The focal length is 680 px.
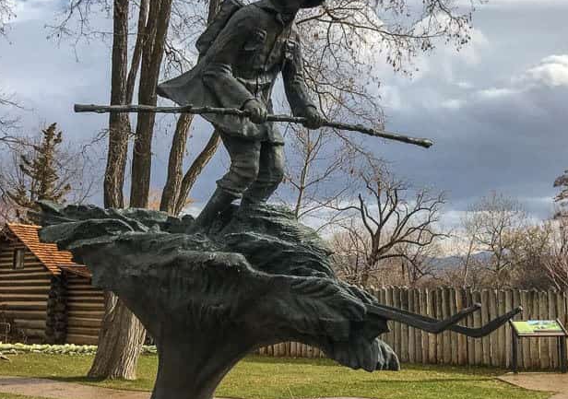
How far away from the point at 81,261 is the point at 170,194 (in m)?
8.41

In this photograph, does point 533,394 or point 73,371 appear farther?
point 73,371

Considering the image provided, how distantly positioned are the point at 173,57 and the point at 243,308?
11.4 m

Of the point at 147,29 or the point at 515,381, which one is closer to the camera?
the point at 515,381

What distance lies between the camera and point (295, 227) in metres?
4.99

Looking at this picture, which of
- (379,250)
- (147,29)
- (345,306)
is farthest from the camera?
(379,250)

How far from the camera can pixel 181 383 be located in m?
4.92

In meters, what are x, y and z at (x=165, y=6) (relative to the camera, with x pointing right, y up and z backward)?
(-2.37, 3.87, -13.78)

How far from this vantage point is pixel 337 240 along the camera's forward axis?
4206cm

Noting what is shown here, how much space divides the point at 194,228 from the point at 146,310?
743mm

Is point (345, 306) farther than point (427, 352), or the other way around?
point (427, 352)

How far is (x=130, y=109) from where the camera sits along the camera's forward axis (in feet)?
15.4

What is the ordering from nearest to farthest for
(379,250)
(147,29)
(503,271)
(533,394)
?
(533,394) < (147,29) < (379,250) < (503,271)

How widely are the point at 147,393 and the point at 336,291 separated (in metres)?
8.13

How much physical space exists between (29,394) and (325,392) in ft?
15.6

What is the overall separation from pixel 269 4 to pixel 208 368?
8.87ft

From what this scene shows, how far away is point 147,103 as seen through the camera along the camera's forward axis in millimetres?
13786

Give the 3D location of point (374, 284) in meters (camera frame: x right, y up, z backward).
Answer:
(3.94, -3.67, -29.51)

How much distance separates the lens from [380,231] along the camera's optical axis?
31.5 m

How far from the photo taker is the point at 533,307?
49.0 ft

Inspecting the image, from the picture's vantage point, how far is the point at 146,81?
13.8 metres

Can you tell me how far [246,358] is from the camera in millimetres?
18443

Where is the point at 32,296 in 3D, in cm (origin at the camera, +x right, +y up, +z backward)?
(-924, -356, -2589)
